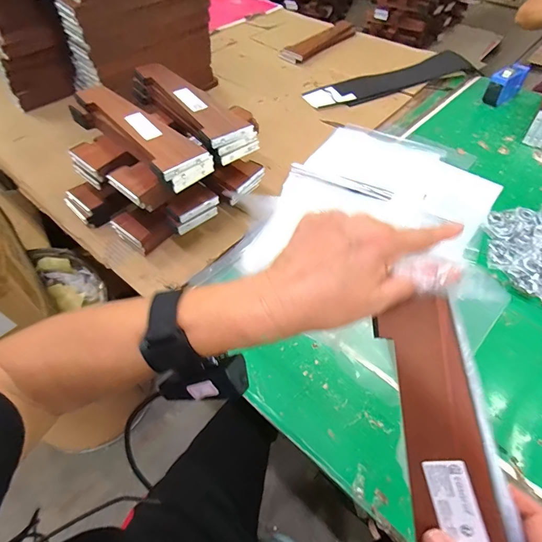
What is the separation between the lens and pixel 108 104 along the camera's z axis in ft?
2.06

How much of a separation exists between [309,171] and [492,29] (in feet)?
7.49

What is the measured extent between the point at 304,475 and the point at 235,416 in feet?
1.41

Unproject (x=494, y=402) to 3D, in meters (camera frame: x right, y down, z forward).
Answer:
(0.306, 0.180, 0.491)

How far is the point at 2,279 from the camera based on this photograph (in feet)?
1.62

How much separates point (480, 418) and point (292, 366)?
0.30 metres

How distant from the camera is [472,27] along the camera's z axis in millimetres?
2227

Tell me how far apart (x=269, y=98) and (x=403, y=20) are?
1.37m

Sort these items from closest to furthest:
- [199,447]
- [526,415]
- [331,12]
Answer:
[526,415]
[199,447]
[331,12]

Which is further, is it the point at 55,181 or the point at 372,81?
the point at 372,81

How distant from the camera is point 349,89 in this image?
0.99 meters

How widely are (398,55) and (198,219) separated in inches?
34.19

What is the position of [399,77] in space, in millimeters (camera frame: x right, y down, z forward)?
(363, -547, 1014)

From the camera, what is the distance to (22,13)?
76.4 cm

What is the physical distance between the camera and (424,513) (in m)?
0.26

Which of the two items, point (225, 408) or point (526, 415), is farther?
point (225, 408)

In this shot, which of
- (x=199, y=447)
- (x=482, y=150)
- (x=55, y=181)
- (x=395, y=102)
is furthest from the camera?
(x=395, y=102)

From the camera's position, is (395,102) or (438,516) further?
(395,102)

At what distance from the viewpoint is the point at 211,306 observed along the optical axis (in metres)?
0.25

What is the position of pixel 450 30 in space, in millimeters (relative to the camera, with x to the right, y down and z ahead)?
(1123, -1510, 2251)

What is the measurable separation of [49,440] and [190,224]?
72.4 cm

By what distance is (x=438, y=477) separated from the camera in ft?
0.86

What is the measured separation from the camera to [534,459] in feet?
1.47
